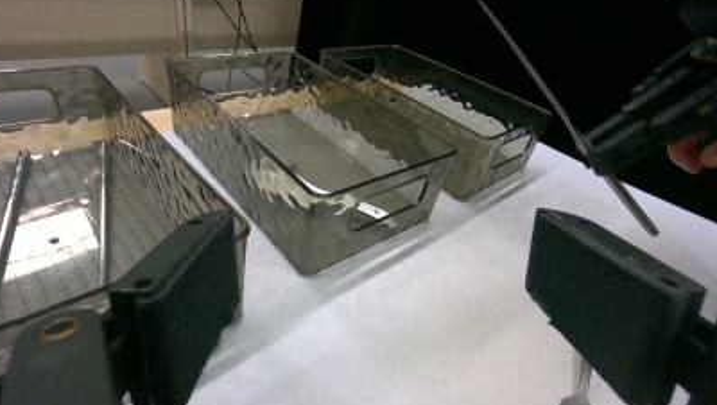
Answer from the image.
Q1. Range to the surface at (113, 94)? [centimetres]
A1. 31.7 centimetres, roughly.

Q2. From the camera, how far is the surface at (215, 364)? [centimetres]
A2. Close to 22.3 centimetres.

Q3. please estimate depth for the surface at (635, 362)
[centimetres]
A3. It's roughly 6.8 centimetres from the lens.

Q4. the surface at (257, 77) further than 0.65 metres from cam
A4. No

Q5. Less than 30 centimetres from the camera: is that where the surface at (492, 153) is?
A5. No

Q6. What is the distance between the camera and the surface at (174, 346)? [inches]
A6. 2.7 inches.

